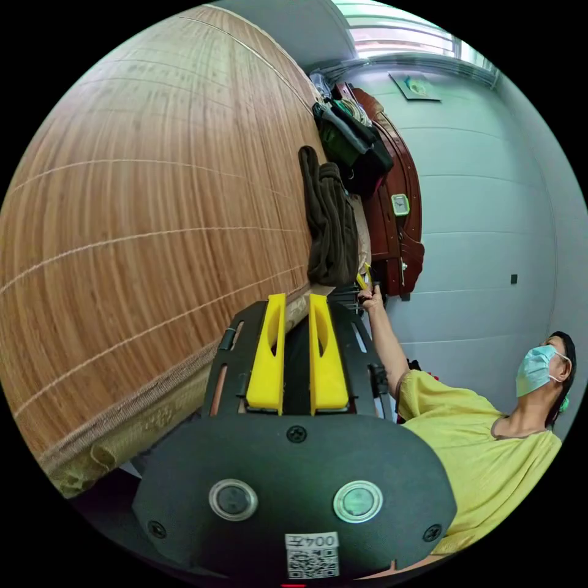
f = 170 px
- the point at x=244, y=265 vs the point at x=329, y=358 closest: point at x=329, y=358
- lens-to-point at x=201, y=214 distance (centimeters): 17.0
- range to the point at x=176, y=395 (centimeters): 13.6
